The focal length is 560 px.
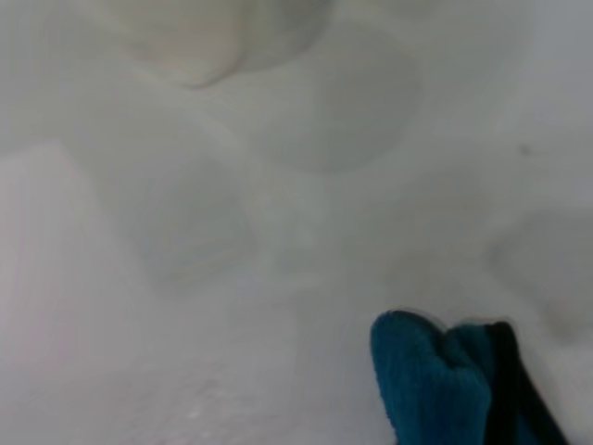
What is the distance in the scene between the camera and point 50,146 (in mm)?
222

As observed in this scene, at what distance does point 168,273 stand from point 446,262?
10.9cm

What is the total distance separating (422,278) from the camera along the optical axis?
0.219 metres

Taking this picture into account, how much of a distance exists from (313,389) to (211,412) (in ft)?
0.131

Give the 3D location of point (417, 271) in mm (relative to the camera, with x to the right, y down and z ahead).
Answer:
(45, 18, 219)

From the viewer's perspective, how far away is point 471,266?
0.718 ft

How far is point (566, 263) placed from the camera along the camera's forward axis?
0.711 feet

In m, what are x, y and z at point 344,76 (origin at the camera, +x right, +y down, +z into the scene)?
(0.016, -0.058, 0.220)

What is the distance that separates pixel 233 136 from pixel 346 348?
0.308 ft

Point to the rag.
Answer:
(435, 384)

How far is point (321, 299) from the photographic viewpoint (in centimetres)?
21.9

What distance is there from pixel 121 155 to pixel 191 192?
0.031 meters

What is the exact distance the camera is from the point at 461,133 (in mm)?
220

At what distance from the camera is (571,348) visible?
0.699 feet

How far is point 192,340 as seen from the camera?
0.722ft
